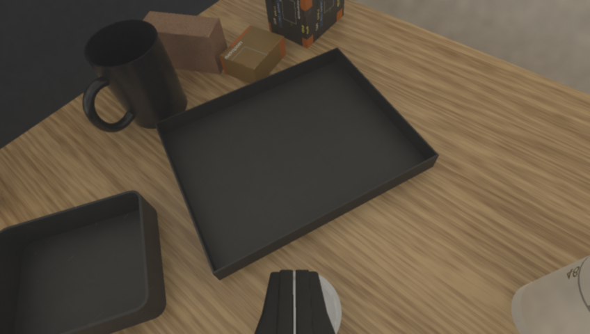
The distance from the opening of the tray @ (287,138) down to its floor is 2 cm.
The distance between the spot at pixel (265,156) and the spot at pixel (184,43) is 17 cm.
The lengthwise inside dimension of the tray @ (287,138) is 22 cm.
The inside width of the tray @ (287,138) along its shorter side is 18 cm.
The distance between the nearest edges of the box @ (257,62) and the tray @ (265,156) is 1 cm.
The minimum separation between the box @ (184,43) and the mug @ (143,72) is 3 cm.
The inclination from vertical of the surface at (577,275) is 0°.
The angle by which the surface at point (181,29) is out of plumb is 90°.
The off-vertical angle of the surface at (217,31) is 0°.
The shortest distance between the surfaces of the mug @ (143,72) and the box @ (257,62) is 5 cm.
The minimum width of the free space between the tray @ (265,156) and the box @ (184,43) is 5 cm.
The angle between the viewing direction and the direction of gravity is 32°.
